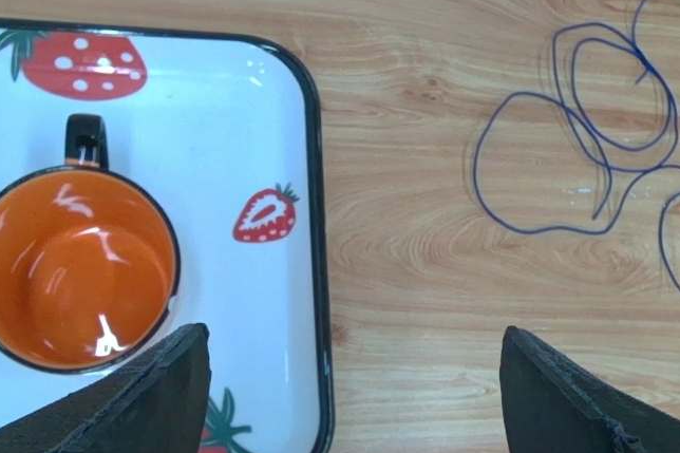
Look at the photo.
Operator: Is advancing the gripper 300 mm too little to take its fingertips up to the orange mug at (x=74, y=245)?
Robot: no
Operator: Would you say the orange mug at (x=74, y=245) sits to the left of the claw?
Robot: yes
